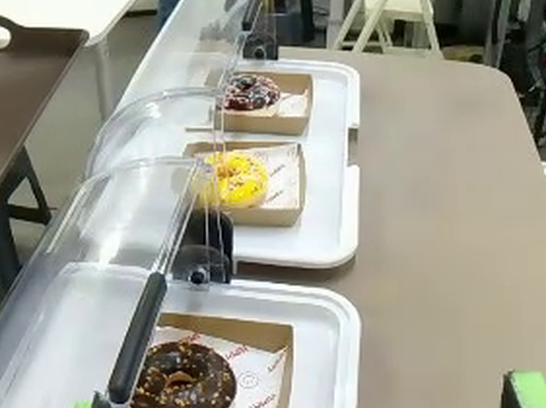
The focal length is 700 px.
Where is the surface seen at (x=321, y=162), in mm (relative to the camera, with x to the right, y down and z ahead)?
(60, -51, 869)

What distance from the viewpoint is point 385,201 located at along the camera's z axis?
82.0cm

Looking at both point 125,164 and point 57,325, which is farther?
point 57,325

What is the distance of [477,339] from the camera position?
2.149 feet

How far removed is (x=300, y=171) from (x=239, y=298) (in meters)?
0.217

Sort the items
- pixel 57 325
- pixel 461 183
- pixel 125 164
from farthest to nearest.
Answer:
pixel 461 183
pixel 57 325
pixel 125 164

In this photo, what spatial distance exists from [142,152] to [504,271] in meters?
0.405

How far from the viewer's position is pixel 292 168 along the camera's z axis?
83.6 centimetres

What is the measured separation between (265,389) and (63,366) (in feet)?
0.597

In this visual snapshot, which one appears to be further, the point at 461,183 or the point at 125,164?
the point at 461,183

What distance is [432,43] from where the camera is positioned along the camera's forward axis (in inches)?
81.20

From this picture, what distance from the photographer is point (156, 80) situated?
691mm

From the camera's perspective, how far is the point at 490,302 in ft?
2.280

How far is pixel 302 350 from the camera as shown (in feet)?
2.064

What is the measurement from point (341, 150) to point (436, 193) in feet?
0.434

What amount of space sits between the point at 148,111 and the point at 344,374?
0.958ft

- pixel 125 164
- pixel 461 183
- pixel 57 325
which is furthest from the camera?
pixel 461 183

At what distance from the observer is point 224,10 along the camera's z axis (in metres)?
0.803

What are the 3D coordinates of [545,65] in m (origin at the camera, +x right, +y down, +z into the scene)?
(1.001, -0.505, 2.424)

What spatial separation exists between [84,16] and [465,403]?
3.294 ft

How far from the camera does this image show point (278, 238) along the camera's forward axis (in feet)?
2.439

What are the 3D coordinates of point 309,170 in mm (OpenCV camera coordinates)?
(45, -41, 854)
